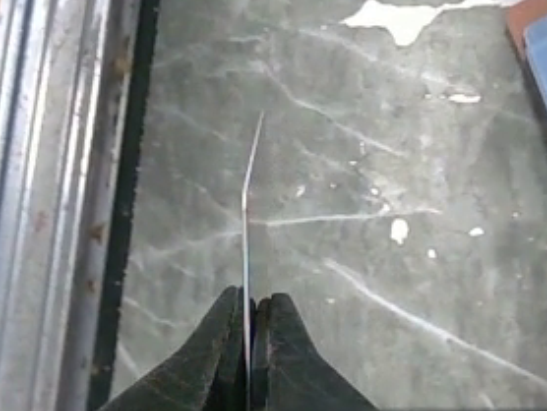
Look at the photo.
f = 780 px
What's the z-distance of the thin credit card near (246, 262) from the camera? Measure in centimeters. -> Approx. 31 cm
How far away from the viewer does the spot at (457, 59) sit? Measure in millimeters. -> Approx. 281 mm
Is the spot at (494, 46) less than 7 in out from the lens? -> No
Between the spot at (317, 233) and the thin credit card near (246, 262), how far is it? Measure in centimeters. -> Approx. 3 cm
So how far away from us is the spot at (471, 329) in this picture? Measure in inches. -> Approx. 10 in
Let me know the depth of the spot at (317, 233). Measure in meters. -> Approx. 0.30 m
